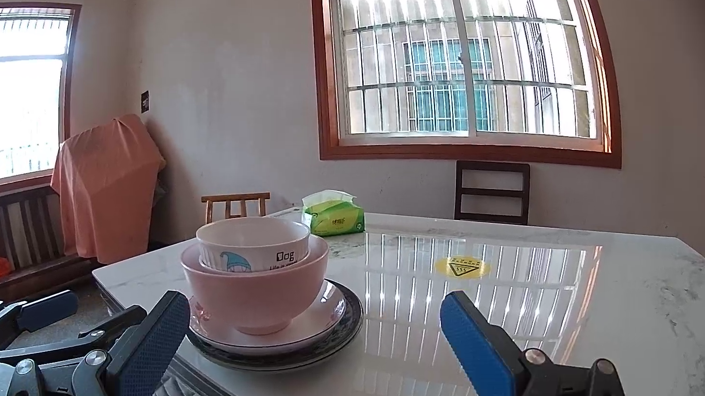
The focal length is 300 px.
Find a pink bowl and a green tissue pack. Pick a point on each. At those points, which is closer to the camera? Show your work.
Pink bowl: pixel (261, 302), depth ~ 23.9 cm
Green tissue pack: pixel (331, 213), depth ~ 68.1 cm
Comparison: 23.9 < 68.1
Answer: pink bowl
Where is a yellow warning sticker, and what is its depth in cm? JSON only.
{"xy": [466, 267], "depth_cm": 45.0}
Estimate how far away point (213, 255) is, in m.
0.25
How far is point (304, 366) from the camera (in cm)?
22.6
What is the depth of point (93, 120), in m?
2.27
